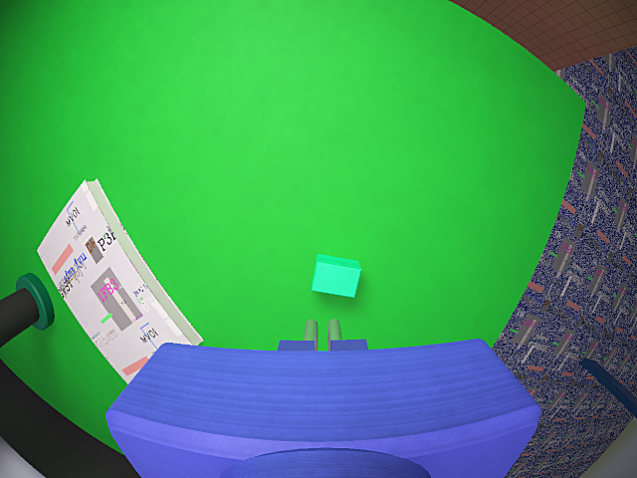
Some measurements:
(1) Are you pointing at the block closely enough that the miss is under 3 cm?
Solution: Yes
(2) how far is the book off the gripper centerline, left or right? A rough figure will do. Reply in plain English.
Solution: Should be 23 cm left.
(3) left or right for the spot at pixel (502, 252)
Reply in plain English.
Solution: Confirmed: right.
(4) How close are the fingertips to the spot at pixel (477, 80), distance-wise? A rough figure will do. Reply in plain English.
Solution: The gap is 26 cm.
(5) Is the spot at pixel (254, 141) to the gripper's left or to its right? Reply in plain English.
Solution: The spot at pixel (254, 141)? left.
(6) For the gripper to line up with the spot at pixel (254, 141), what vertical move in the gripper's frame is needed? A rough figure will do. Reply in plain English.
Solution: About 12 cm up.
